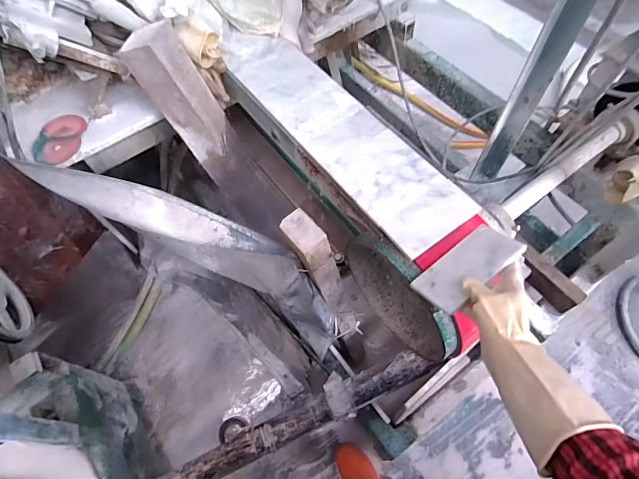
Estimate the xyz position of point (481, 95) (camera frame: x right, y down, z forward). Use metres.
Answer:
(0.480, -0.426, 1.168)

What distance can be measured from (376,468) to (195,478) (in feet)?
1.74

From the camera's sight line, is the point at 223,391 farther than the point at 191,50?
Yes

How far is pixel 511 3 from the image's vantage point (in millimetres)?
2054

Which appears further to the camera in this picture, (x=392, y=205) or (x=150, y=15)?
(x=150, y=15)

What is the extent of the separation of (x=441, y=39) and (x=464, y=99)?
1214 mm

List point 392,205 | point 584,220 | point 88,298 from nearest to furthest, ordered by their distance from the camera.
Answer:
1. point 392,205
2. point 584,220
3. point 88,298

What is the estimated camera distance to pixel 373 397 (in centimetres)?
88.2

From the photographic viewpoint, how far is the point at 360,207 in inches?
25.21

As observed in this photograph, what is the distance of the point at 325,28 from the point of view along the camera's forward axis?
3.208ft

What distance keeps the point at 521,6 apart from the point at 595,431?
2.34 m

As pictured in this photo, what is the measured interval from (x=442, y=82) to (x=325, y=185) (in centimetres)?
76.8

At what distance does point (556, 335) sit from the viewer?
135.8 centimetres

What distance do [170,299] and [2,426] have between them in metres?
0.81

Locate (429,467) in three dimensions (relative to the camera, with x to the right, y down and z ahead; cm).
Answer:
(32.0, 66.3, 115.0)

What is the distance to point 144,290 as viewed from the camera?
141.4 cm

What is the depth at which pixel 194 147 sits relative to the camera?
2.908 ft

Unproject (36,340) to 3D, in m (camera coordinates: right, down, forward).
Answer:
(-0.969, 0.348, 1.354)

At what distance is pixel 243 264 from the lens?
989 millimetres

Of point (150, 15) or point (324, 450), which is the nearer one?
point (150, 15)

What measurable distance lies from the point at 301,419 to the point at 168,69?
0.77 m

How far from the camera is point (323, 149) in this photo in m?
0.70

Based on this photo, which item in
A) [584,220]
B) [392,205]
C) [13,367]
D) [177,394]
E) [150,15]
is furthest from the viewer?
[177,394]
